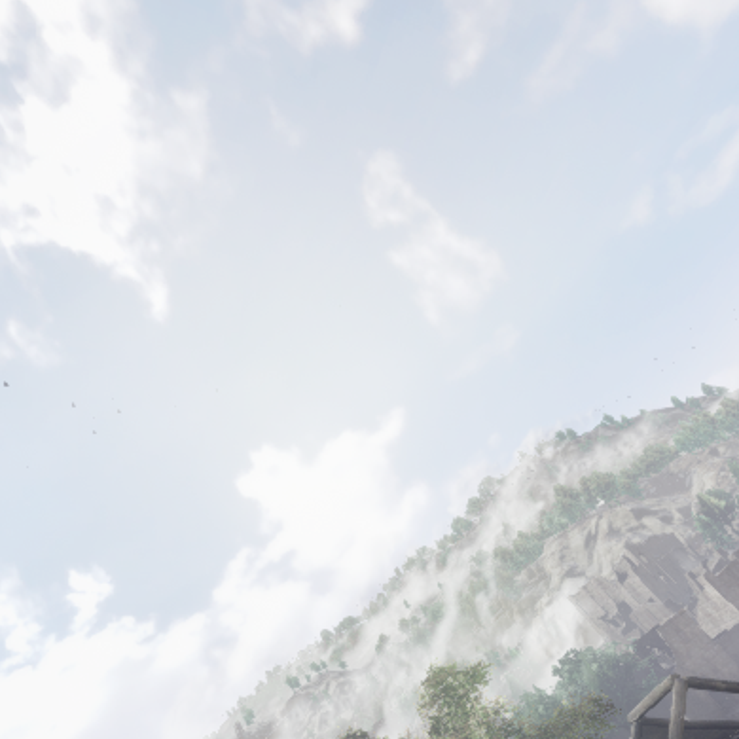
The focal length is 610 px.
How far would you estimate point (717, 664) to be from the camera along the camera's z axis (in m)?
65.3

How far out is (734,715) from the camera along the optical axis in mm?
60211

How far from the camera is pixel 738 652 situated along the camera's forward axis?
67239mm

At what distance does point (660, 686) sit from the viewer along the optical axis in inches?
960

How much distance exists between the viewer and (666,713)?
74.3m

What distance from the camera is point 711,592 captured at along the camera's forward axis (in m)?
71.2

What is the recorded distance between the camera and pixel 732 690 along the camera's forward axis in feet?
77.1
